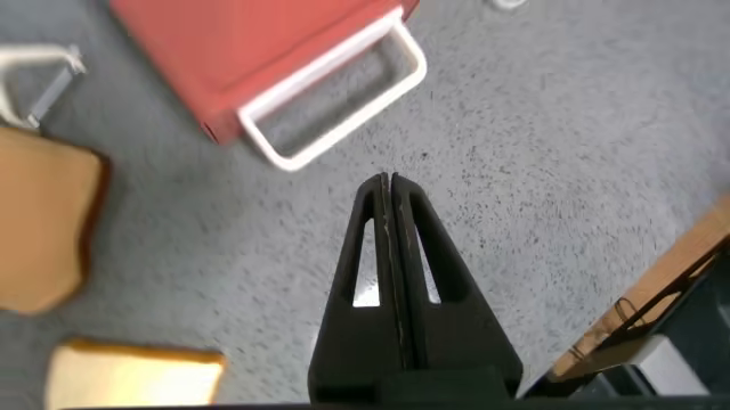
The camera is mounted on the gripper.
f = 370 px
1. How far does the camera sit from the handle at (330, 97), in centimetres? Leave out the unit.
32
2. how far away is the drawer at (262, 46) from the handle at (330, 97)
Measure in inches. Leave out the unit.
4
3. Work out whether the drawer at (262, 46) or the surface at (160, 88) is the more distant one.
surface at (160, 88)
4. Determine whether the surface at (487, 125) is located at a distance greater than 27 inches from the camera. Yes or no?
no
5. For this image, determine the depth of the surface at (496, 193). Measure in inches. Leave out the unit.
14
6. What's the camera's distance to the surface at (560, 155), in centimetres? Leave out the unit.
37
